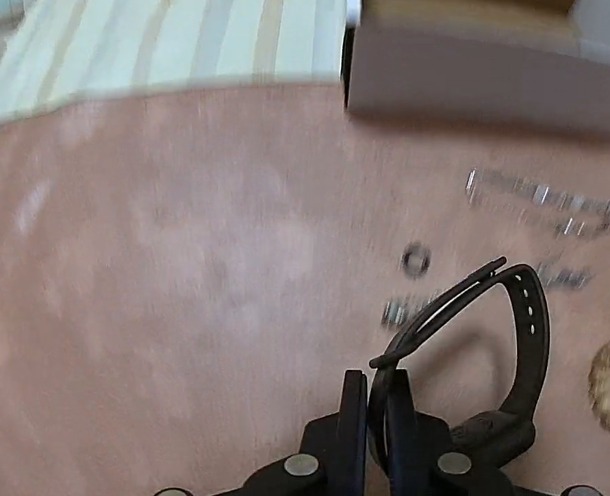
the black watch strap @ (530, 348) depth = 12 cm
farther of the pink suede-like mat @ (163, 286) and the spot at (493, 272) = the pink suede-like mat @ (163, 286)
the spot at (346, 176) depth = 22 cm
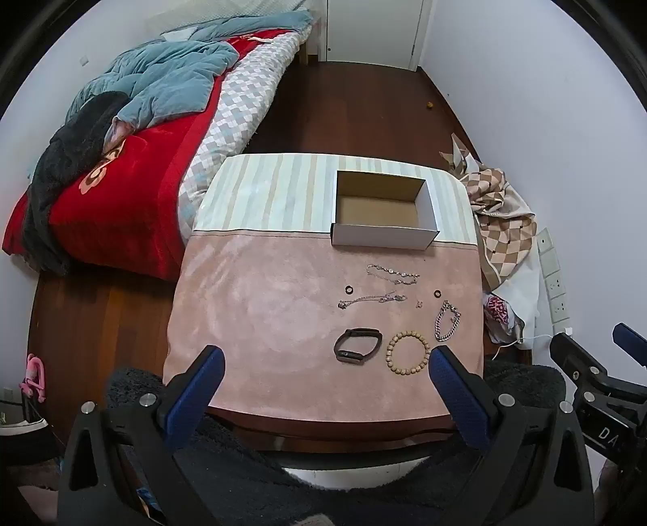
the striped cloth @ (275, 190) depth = 49 cm
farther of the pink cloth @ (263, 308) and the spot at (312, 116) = the spot at (312, 116)
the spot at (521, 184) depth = 78 cm
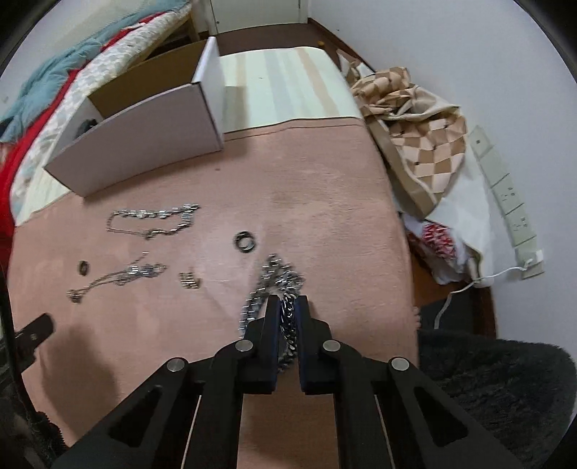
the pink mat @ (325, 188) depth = 16 cm
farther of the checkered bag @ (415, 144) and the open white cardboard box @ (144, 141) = the checkered bag
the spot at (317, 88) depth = 20 cm
